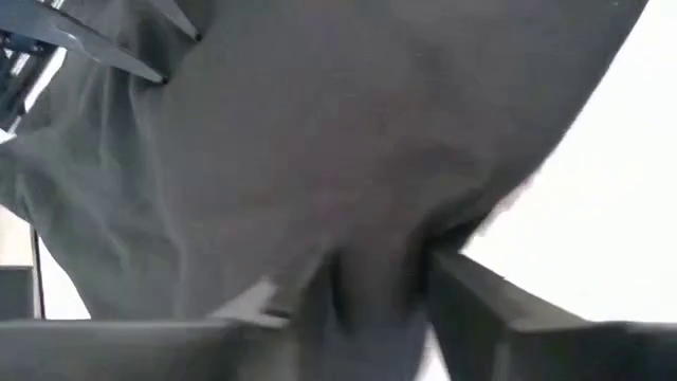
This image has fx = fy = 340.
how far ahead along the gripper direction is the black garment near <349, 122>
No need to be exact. Something like 4 centimeters.
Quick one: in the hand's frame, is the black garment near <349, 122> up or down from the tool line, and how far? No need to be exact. It's 3 centimeters up in the gripper's frame.
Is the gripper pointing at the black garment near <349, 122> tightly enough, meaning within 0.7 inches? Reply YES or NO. NO
